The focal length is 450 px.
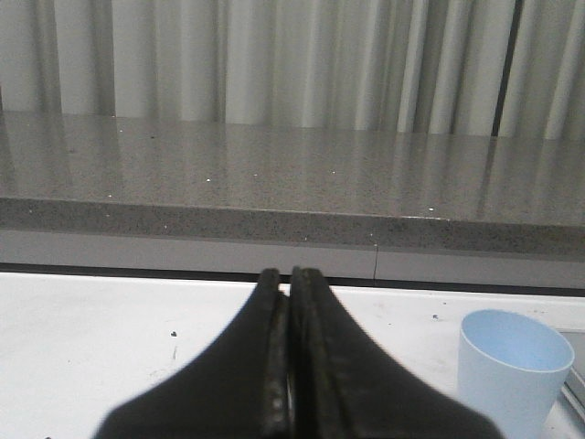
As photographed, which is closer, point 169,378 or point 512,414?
point 169,378

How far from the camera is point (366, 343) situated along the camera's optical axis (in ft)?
0.27

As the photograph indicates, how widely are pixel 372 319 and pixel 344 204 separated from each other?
143 mm

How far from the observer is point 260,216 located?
0.53 meters

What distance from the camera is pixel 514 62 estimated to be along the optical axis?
0.97 m

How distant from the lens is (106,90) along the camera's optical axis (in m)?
1.02

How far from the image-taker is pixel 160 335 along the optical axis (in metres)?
0.45

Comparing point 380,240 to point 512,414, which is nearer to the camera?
point 512,414

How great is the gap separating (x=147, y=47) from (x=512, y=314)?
2.926ft

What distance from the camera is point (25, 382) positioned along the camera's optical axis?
0.38 meters

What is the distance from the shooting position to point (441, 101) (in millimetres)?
1000

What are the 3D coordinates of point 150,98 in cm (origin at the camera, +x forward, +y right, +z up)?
(101.0, -32.0, 22.6)

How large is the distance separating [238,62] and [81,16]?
13.50 inches

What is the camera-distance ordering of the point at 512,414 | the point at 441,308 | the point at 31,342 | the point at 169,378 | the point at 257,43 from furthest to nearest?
1. the point at 257,43
2. the point at 441,308
3. the point at 31,342
4. the point at 512,414
5. the point at 169,378

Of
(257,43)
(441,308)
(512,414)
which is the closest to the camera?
(512,414)

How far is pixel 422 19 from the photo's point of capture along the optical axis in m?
0.94

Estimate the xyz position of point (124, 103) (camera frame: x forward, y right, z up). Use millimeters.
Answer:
(1003, -375, 212)

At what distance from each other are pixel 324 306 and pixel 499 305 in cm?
50.5

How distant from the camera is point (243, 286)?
54.6cm

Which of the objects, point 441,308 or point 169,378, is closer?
point 169,378

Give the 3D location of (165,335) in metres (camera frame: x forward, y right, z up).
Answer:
(0.447, -0.126, -0.135)

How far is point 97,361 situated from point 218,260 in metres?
0.18

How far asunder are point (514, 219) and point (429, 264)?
11.2 centimetres
